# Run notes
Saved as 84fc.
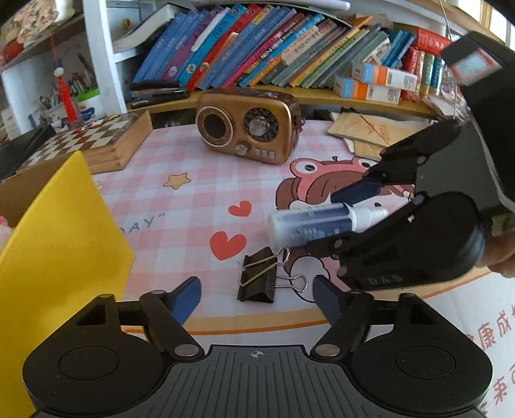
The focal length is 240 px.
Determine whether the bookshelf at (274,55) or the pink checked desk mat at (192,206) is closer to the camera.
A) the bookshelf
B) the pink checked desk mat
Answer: B) the pink checked desk mat
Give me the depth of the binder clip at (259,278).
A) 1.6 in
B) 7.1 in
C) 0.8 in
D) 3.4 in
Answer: B) 7.1 in
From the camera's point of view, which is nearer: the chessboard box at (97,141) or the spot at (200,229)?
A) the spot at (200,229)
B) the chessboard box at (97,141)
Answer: A) the spot at (200,229)
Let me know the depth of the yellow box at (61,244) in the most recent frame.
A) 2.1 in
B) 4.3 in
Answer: B) 4.3 in
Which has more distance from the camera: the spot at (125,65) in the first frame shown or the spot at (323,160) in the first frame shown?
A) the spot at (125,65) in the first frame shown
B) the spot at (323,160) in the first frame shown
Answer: A) the spot at (125,65) in the first frame shown
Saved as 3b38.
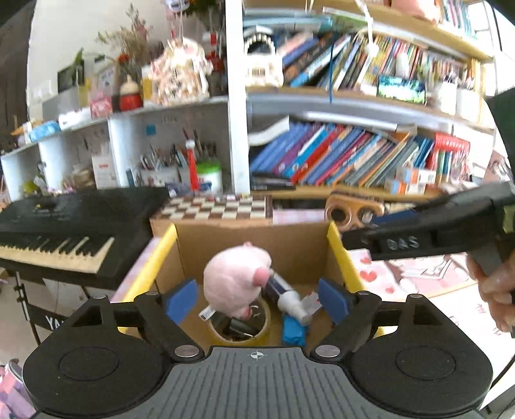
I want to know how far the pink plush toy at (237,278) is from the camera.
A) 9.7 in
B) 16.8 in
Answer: A) 9.7 in
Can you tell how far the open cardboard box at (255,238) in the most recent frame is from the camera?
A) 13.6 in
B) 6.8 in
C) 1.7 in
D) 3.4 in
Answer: A) 13.6 in
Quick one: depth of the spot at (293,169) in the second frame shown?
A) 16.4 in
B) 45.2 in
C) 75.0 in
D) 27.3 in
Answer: D) 27.3 in
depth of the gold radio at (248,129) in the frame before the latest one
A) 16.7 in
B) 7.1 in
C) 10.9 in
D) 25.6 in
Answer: C) 10.9 in
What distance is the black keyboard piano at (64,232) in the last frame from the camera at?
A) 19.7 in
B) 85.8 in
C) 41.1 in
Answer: A) 19.7 in
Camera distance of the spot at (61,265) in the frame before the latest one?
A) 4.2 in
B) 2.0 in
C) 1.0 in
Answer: A) 4.2 in
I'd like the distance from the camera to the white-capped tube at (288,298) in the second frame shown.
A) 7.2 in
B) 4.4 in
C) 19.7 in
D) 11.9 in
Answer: D) 11.9 in
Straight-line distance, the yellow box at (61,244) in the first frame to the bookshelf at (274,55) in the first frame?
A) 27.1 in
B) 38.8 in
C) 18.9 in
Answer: C) 18.9 in
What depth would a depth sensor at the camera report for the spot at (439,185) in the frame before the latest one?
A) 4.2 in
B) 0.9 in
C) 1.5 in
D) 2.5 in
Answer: A) 4.2 in
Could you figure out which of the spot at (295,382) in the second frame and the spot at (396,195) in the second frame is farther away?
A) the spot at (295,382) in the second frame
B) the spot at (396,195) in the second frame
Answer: B) the spot at (396,195) in the second frame
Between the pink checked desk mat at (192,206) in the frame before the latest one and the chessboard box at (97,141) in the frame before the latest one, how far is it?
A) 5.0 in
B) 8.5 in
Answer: B) 8.5 in
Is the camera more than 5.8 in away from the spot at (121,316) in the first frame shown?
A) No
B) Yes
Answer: A) No
